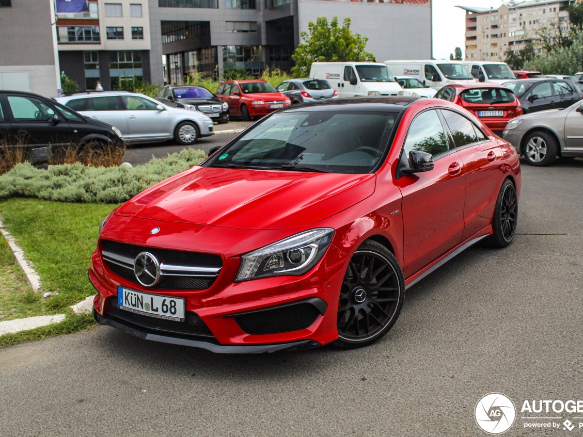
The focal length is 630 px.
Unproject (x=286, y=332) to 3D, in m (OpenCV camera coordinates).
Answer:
(-0.03, 0.66, 3.62)

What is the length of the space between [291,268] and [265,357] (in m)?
0.77

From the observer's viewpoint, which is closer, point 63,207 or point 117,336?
point 117,336

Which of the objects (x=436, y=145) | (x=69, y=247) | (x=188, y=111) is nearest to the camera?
(x=436, y=145)

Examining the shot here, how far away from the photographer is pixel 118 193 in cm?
902

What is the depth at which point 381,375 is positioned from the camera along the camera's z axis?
12.1 ft

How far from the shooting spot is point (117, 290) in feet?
13.0

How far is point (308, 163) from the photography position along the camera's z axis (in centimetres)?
472

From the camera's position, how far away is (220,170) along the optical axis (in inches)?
197

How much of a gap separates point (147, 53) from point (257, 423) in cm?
8128

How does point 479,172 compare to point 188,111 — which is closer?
point 479,172

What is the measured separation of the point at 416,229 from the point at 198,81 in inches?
1660

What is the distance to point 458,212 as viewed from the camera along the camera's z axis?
5276 mm

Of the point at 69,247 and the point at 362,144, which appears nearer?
the point at 362,144

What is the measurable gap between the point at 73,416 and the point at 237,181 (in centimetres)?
193

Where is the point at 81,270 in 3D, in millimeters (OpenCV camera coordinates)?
(-1906, 468, 5760)

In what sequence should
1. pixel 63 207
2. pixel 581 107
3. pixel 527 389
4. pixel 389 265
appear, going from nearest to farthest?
1. pixel 527 389
2. pixel 389 265
3. pixel 63 207
4. pixel 581 107

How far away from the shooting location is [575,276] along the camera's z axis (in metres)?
5.38

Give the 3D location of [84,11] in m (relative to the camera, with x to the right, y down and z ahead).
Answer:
(-7.98, -8.02, 24.54)

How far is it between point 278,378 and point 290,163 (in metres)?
1.74

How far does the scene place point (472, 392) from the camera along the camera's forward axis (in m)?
3.42

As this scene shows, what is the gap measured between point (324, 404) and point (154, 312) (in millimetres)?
1145

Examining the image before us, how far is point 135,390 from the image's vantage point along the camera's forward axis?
11.9ft
